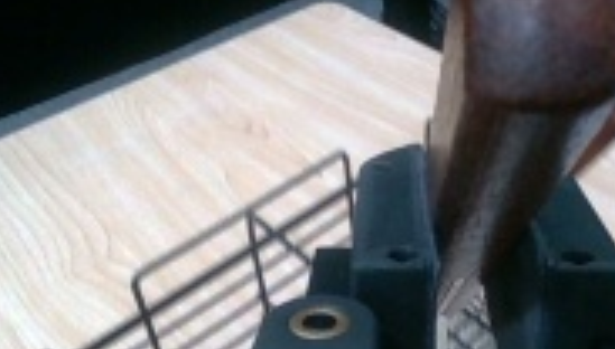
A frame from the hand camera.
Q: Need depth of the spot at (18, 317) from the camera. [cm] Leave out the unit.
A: 49
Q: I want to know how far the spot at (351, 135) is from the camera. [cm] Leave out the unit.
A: 60
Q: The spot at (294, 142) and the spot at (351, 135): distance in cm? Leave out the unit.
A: 5
